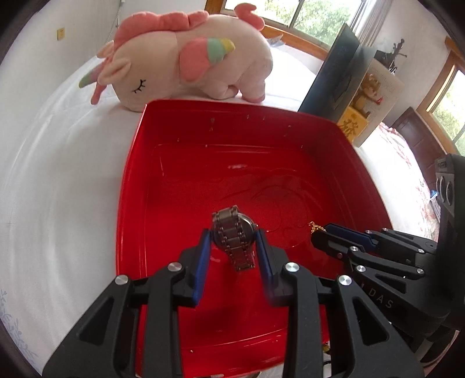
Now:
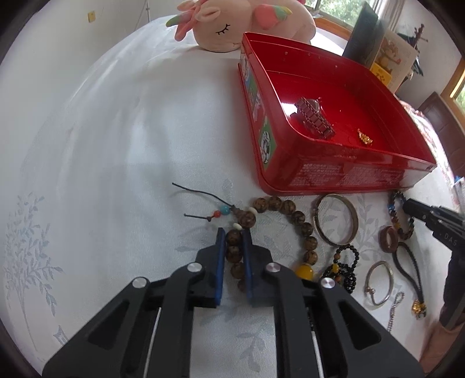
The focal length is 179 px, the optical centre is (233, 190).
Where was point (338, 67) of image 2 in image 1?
[292, 127]
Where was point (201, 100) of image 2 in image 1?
[99, 219]
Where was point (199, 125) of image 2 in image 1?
[95, 263]
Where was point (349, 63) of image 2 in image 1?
[308, 119]
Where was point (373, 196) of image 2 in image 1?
hidden
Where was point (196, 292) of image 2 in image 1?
on the gripper
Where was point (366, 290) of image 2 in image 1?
out of view
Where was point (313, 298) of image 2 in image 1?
on the gripper
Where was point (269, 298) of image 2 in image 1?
on the gripper
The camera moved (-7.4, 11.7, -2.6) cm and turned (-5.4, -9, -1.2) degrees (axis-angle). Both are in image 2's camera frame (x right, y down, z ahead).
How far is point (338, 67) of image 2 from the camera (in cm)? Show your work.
Match in image 1: (292, 127)
Lens distortion: too large to triangulate
Estimated depth ≈ 21.9 cm
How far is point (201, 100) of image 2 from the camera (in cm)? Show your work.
Match in image 1: (99, 219)
Lens distortion: too large to triangulate
Estimated depth ≈ 18.8 cm
